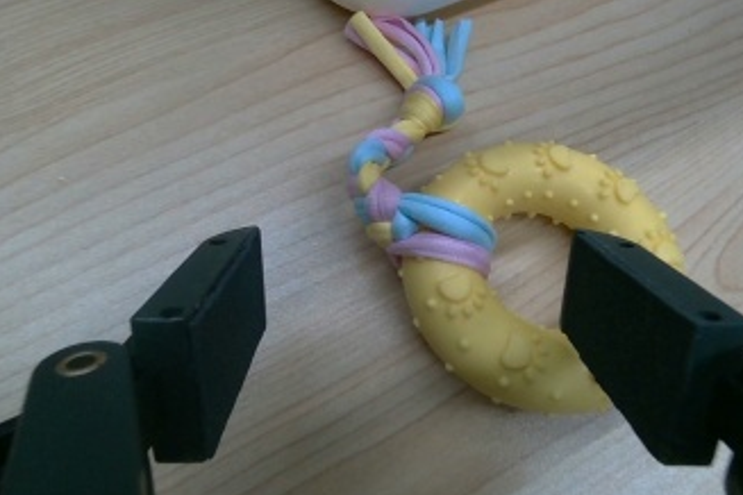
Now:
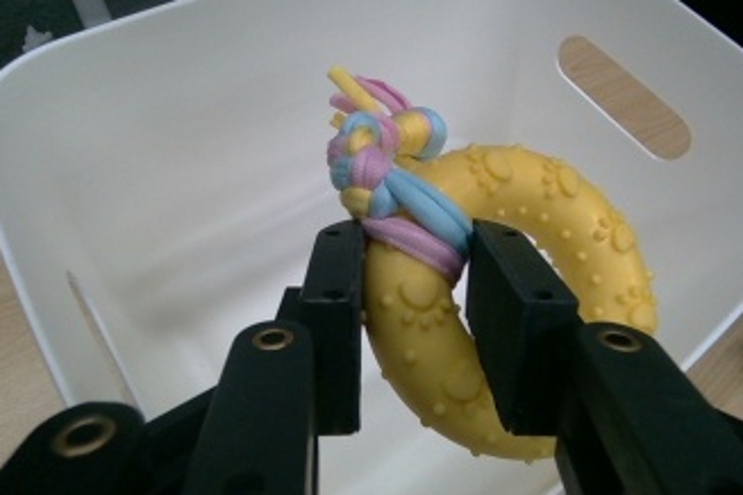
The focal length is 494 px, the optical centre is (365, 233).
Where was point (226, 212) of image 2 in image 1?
out of view
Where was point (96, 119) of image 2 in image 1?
out of view
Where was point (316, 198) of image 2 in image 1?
out of view
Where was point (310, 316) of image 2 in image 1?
on the gripper
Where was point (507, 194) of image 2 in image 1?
moved
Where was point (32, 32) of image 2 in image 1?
out of view
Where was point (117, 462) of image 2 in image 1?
on the gripper
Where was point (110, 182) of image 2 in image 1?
out of view
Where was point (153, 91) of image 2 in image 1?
out of view
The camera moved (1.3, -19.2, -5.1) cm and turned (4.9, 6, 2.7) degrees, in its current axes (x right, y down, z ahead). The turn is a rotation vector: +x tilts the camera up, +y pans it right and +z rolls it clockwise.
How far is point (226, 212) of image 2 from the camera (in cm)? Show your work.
In image 1: out of view, so can't triangulate
Depth by eye ≈ 26.1 cm
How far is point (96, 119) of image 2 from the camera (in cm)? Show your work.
In image 1: out of view, so can't triangulate
Depth by eye ≈ 17.1 cm
